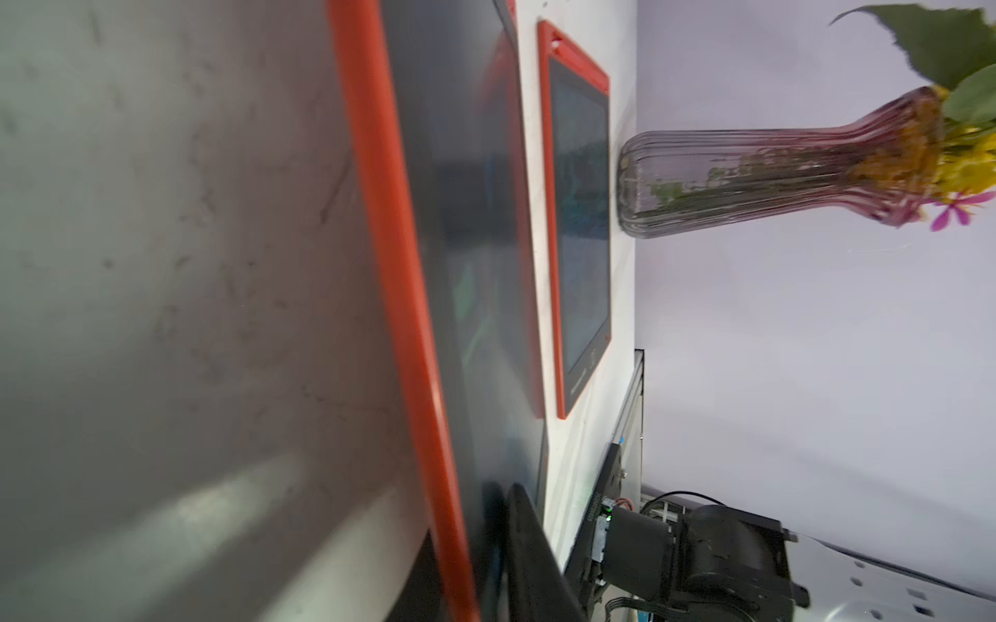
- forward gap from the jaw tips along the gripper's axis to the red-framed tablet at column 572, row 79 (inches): 7.6
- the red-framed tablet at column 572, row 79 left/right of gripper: right
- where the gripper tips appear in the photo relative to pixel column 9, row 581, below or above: above
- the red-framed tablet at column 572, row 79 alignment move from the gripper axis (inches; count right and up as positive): [2.0, 4.3]
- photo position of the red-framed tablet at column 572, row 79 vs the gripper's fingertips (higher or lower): higher
